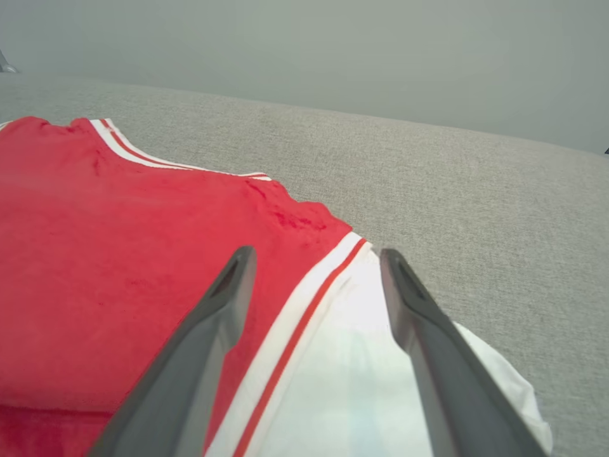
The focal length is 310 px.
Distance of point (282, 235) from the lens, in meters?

0.172 meters

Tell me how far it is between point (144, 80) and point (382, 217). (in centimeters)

52.4 centimeters

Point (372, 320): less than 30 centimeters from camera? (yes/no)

Yes

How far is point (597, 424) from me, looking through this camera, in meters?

0.129 meters

